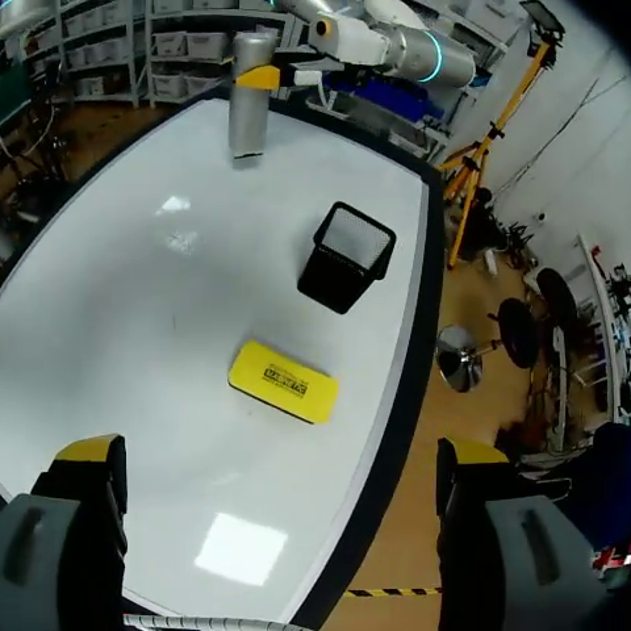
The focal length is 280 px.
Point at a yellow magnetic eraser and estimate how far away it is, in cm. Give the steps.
Pixel: (267, 375)
Opposite edges: (236, 360), (332, 406)
Apparent size = sqrt((332 - 236)^2 + (406 - 360)^2) = 106 px
Physical size: about 10.8 cm
Depth = focal length * physical size / apparent size = 280 * 10.8 / 106 = 28.5 cm
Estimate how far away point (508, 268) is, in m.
1.72
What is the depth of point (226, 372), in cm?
29.4
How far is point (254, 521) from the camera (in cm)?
23.6
